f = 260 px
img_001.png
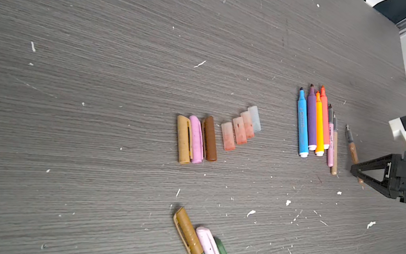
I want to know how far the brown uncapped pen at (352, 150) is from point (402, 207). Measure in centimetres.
21.2
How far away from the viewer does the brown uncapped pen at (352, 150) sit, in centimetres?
50.9
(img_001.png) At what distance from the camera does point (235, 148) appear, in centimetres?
38.4
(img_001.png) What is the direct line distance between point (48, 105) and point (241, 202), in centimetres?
25.0
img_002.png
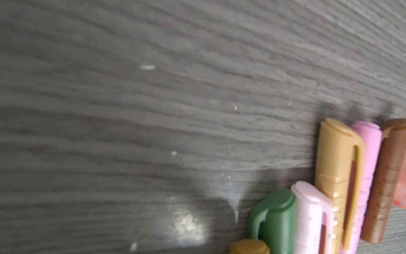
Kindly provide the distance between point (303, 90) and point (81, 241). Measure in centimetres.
7.9
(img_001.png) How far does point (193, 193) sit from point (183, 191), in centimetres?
1.4
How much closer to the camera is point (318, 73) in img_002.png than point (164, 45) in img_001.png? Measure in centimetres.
28.8
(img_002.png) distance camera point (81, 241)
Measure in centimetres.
7.1
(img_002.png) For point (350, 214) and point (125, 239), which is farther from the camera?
point (350, 214)
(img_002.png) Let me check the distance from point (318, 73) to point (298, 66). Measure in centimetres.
1.0
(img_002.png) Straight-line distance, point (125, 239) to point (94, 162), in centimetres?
2.3
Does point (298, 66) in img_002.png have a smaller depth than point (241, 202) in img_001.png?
Yes
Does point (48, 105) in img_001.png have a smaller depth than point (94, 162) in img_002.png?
No
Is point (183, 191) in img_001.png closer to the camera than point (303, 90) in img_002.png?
No
